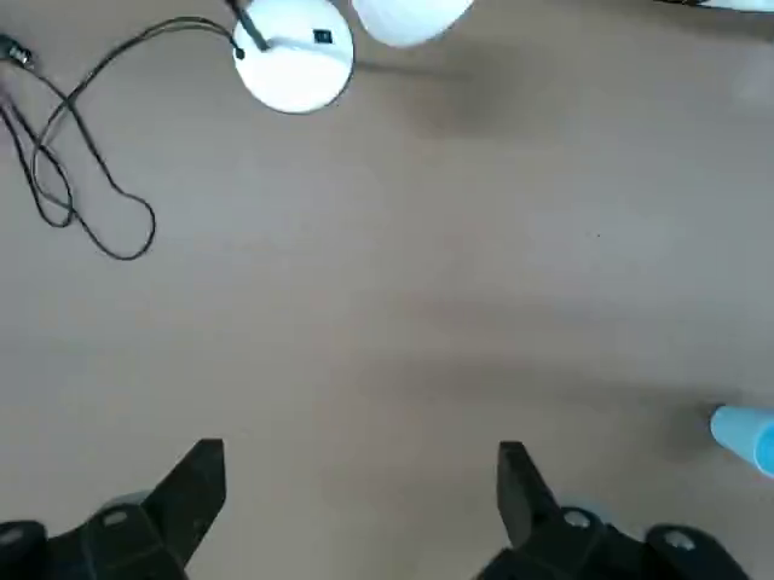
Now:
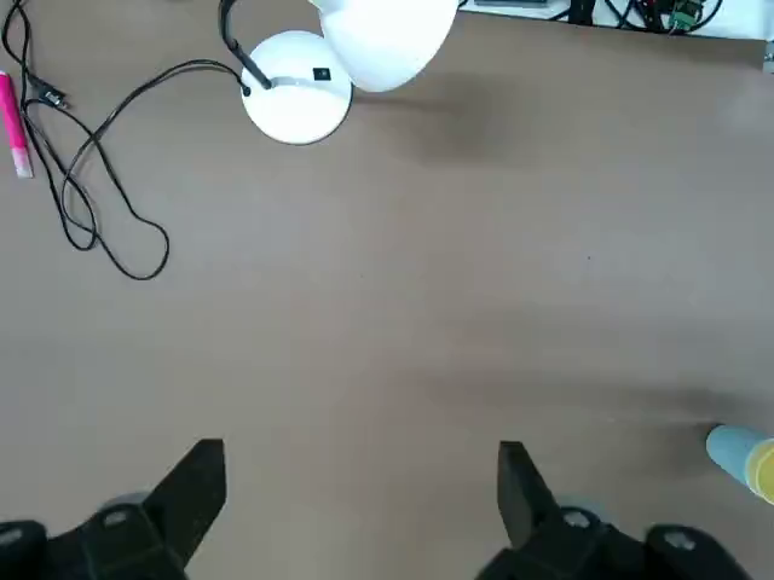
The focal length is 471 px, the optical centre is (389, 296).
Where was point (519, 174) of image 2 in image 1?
[529, 149]
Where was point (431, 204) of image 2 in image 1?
[437, 180]
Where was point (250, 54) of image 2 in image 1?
[248, 9]
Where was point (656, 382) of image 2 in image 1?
[662, 364]
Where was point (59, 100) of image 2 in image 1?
[27, 59]
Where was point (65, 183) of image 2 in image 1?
[36, 152]
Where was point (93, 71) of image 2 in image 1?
[65, 27]
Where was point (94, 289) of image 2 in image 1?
[72, 270]
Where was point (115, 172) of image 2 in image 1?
[93, 141]
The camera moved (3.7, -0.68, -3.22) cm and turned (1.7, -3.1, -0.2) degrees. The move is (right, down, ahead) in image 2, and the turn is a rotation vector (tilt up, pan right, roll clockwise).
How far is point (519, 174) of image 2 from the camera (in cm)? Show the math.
Same point in image 1: (529, 149)
Lens distortion: small
Corrected for the turn = (529, 149) rotated by (-1.7, 3.1, 0.2) degrees = (556, 162)
Shift in x = 556 - 519 = 37 px
Pixels from centre = 556 - 389 = 167 px
Depth = (focal length * move right - pixels from centre * move ahead) / shift = (471 * 3.7 - 167 * (-3.22)) / 37 = (1742.7 - (-537.74)) / 37 = 2280.44 / 37 = 61.6 cm
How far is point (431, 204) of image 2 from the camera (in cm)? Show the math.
Same point in image 1: (437, 180)
Lens distortion: small
Corrected for the turn = (437, 180) rotated by (-1.7, 3.1, 0.2) degrees = (463, 194)
Shift in x = 463 - 431 = 32 px
Pixels from centre = 463 - 389 = 74 px
Depth = (focal length * move right - pixels from centre * move ahead) / shift = (471 * 3.7 - 74 * (-3.22)) / 32 = (1742.7 - (-238.28)) / 32 = 1980.98 / 32 = 61.9 cm
